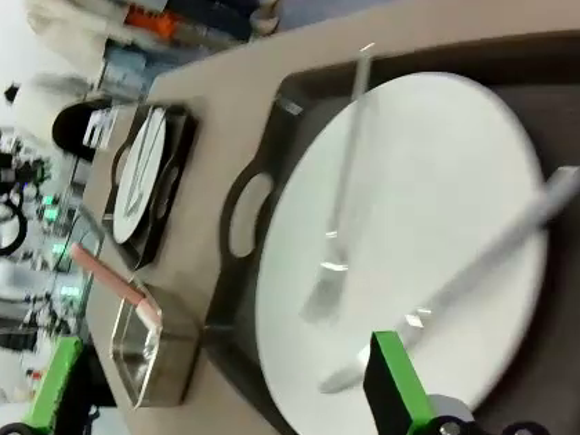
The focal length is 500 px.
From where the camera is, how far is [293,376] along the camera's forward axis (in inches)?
14.69

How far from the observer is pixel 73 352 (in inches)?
4.87

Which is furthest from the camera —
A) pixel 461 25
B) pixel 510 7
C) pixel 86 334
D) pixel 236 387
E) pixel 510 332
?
pixel 86 334

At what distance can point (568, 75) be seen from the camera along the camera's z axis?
248 mm

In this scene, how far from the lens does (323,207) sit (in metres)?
0.402

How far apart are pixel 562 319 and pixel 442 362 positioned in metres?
0.071

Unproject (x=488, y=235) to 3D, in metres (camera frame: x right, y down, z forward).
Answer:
(0.110, 0.010, 0.265)

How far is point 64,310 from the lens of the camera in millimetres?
1943

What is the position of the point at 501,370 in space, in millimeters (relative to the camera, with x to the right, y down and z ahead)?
(116, 82, 247)

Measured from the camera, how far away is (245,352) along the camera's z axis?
1.539ft

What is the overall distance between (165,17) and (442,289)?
2.984m

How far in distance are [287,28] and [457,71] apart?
2.444 metres

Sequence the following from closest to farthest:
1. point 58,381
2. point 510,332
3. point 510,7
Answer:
point 58,381
point 510,332
point 510,7

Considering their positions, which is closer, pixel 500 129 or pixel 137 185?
pixel 500 129

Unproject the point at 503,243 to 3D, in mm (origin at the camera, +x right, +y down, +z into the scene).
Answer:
(112, 14, 247)

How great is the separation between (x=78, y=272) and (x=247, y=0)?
183.0 centimetres

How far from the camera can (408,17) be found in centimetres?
39.0

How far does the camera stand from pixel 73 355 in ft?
0.404

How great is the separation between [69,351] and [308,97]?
39.9cm

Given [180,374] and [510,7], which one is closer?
[510,7]

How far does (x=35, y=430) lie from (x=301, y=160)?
1.323ft

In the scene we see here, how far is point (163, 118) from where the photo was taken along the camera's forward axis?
2.795ft

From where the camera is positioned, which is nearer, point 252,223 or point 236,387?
point 236,387
